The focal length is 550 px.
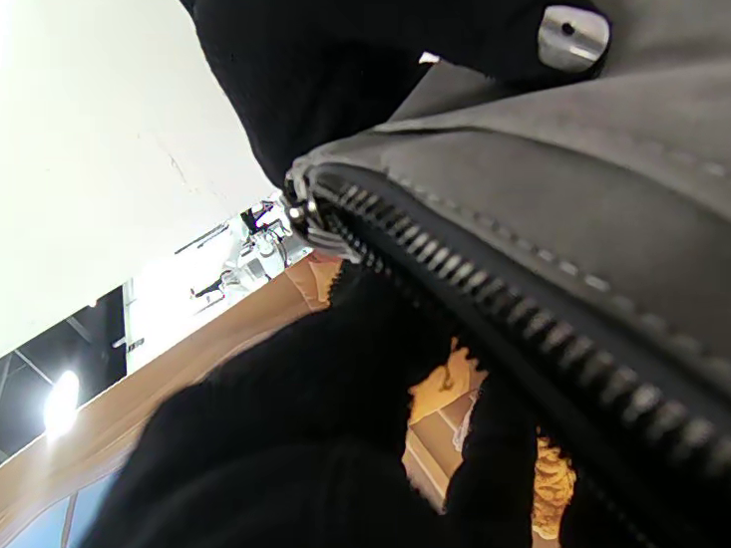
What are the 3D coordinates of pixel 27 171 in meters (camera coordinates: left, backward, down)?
(0.641, -1.132, -0.192)

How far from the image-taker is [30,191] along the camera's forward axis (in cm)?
116.0

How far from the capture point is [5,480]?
121.0cm

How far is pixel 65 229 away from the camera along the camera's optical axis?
1242 mm

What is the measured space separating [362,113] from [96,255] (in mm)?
1312

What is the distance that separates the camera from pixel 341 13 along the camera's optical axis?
12.1 cm

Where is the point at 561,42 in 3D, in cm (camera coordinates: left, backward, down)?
(-4.0, -10.9, -4.7)

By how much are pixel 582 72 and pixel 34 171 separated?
124.1 centimetres

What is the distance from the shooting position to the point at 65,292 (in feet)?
4.38

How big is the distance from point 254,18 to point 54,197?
1.22m

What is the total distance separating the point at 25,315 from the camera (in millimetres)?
1328

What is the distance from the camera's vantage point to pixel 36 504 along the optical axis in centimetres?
105.6

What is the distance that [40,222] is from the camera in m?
1.21
